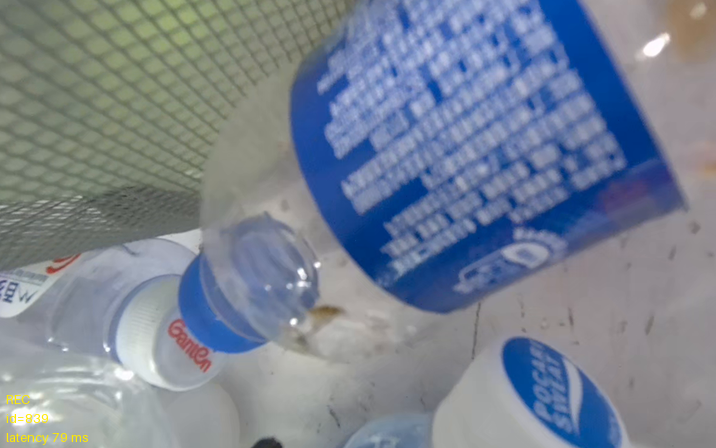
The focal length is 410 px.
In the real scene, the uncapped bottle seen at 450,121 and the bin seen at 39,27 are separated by 5.9 cm, point to point.
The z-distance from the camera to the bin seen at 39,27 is 6.5 cm.
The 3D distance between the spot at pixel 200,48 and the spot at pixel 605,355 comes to 10.9 cm.
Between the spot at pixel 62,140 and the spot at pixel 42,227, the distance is 3.0 cm.
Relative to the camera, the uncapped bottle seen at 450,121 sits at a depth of 4.9 cm.
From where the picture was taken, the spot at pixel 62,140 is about 8.1 cm away.
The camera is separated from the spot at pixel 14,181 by 8.4 cm.
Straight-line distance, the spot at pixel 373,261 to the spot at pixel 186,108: 5.3 cm.
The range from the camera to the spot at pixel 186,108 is 9.0 cm.
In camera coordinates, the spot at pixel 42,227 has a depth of 10.2 cm.
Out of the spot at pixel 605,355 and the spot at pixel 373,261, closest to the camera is the spot at pixel 373,261.
